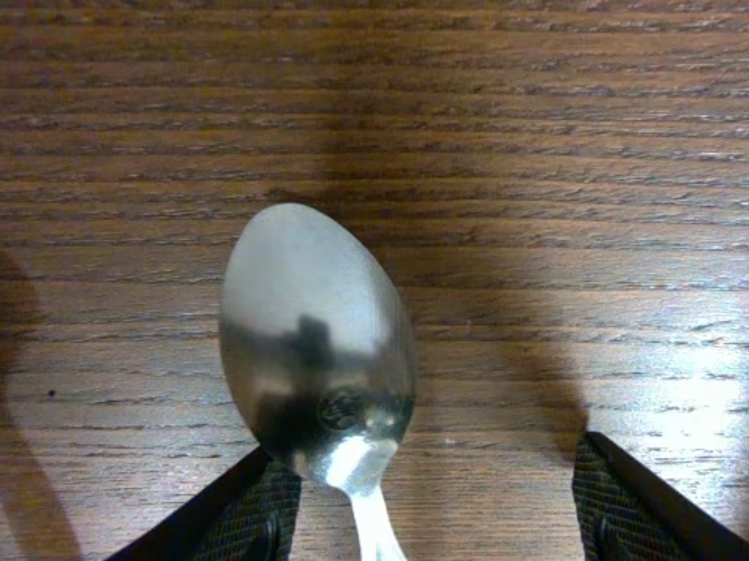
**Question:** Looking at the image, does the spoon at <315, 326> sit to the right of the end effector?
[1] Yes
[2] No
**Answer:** 2

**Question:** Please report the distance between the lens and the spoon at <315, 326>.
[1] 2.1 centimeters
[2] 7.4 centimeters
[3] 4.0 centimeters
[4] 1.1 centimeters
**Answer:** 2

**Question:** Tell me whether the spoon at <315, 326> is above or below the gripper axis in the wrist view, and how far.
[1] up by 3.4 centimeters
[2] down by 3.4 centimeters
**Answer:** 1

